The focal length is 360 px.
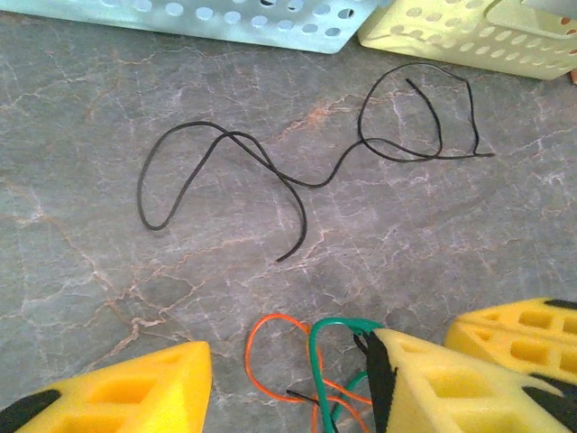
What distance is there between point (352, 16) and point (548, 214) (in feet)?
0.69

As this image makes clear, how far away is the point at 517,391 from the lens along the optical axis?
0.199ft

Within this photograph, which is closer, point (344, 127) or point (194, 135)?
point (194, 135)

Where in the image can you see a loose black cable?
(297, 180)

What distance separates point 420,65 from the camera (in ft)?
0.84

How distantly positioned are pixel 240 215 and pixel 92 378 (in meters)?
0.12

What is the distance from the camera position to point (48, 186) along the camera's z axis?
0.529ft

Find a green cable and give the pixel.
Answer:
[336, 322]

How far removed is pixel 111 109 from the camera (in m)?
0.18

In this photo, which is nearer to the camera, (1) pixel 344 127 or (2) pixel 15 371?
(2) pixel 15 371

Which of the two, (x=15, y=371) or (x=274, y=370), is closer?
(x=15, y=371)

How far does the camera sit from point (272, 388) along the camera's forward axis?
0.575ft

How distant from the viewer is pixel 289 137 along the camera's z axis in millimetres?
208

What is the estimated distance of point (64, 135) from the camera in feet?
0.55

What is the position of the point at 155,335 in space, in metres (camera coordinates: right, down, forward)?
(-0.059, 0.054, 0.163)

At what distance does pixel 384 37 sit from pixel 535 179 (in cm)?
16.4

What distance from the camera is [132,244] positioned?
0.17 meters

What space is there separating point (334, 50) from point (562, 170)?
21.4 cm

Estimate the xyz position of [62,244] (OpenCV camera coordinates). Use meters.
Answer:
(-0.100, 0.012, 0.159)
